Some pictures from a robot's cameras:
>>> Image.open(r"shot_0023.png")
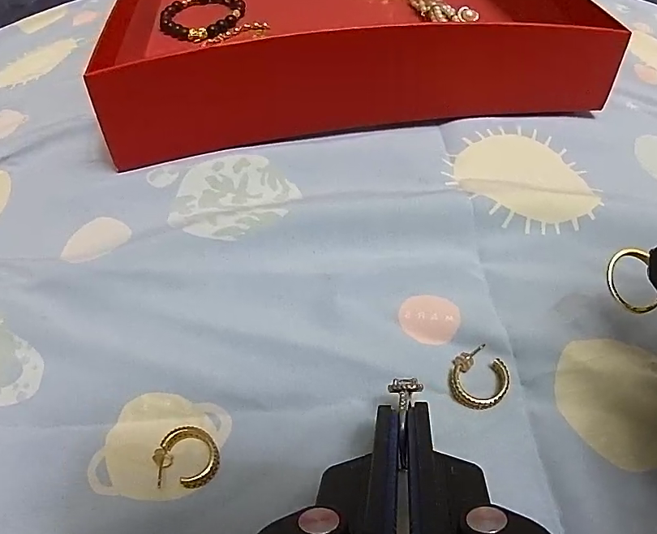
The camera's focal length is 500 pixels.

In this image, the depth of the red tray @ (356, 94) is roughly 20 centimeters.
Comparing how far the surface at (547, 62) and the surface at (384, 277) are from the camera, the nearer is the surface at (384, 277).
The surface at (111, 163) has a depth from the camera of 20 centimeters.
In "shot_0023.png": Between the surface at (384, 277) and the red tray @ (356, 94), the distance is 8 centimeters.
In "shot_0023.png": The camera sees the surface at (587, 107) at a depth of 22 centimeters.
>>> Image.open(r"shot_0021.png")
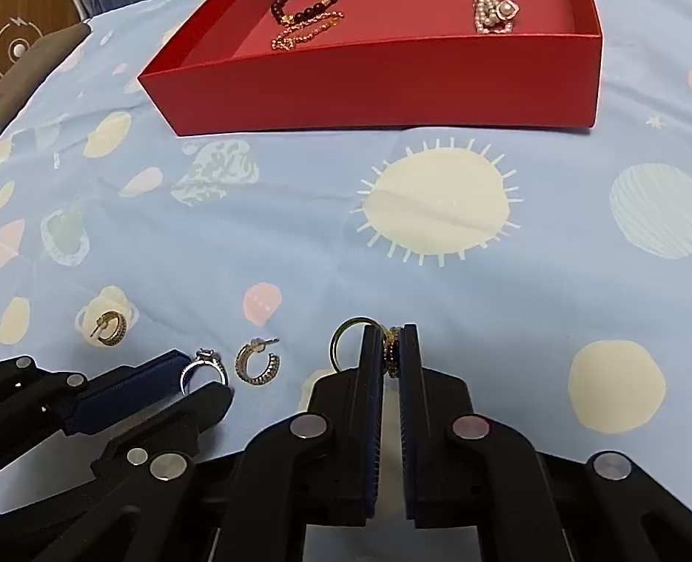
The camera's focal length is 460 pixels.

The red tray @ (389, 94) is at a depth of 19 centimeters.
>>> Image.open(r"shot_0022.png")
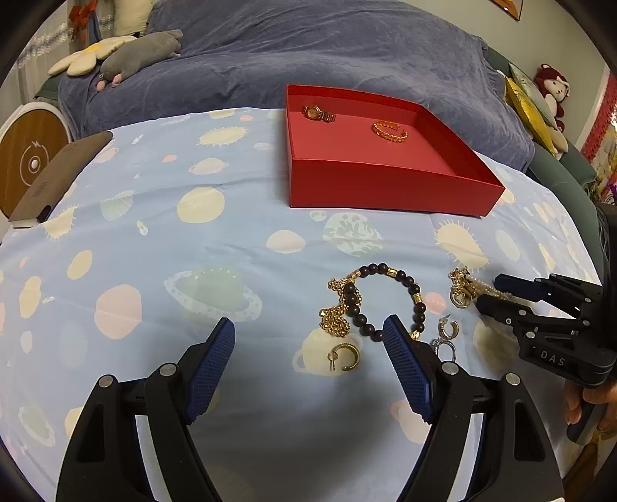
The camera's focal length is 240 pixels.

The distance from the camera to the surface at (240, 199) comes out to 20 centimeters.
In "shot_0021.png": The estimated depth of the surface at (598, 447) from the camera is 12 centimeters.
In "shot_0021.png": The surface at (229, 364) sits 18 centimeters from the camera.
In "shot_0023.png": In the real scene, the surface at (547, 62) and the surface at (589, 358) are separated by 13 centimeters, point to point.
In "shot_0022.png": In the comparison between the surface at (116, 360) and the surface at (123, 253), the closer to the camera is the surface at (116, 360).
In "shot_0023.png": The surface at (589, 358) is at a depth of 14 centimeters.
